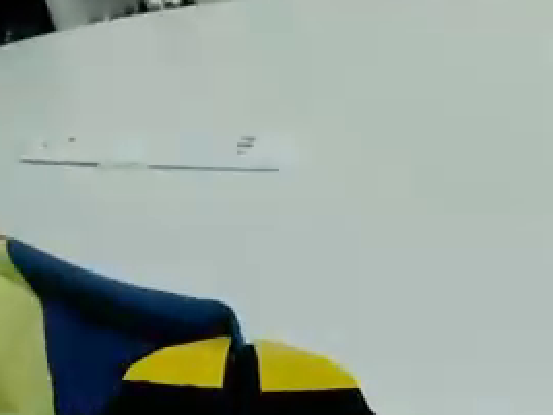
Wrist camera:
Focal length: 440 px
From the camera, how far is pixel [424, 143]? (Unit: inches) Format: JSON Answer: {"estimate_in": 12.3}
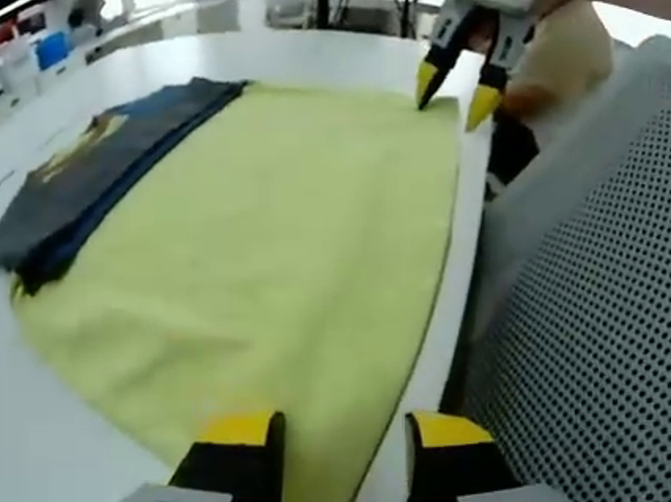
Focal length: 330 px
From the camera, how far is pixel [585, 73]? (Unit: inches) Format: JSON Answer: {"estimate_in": 22.7}
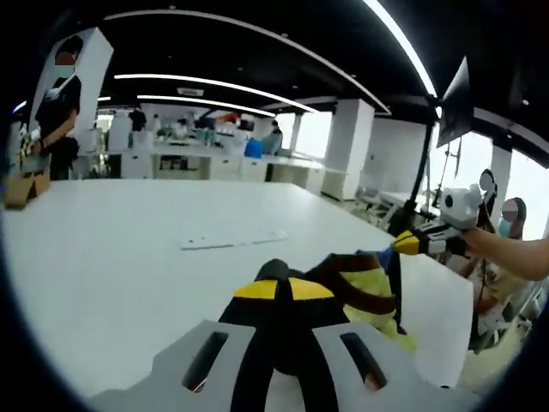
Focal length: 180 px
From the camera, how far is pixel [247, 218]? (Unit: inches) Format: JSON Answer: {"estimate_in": 22.8}
